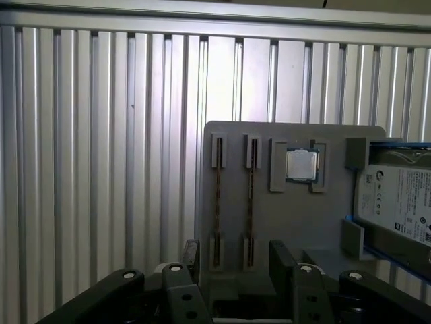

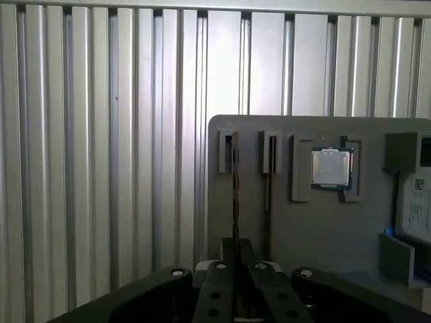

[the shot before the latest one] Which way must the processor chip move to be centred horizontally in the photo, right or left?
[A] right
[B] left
B
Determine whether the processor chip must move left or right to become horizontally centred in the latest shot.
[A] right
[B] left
B
